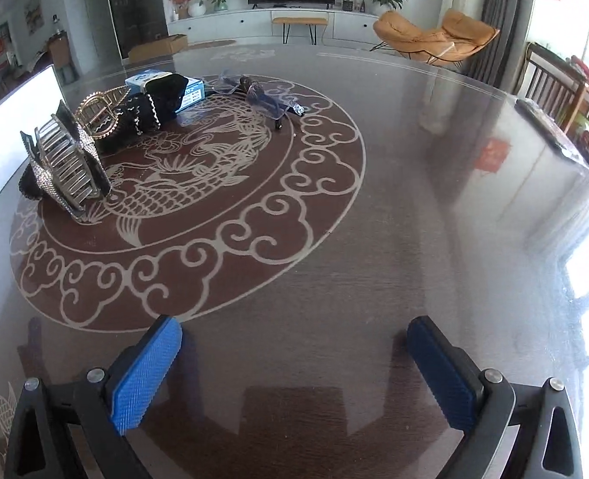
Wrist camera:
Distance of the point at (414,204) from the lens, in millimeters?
Approx. 157 mm
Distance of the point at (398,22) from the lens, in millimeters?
Approx. 1386 mm
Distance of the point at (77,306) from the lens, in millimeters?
Approx. 113 mm
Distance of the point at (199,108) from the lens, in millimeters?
Approx. 237 mm
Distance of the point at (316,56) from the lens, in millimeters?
Approx. 348 mm
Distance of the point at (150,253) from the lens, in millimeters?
Approx. 135 mm
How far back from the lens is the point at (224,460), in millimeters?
Approx. 77 mm
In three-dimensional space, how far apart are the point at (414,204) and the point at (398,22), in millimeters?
Approx. 2125 mm
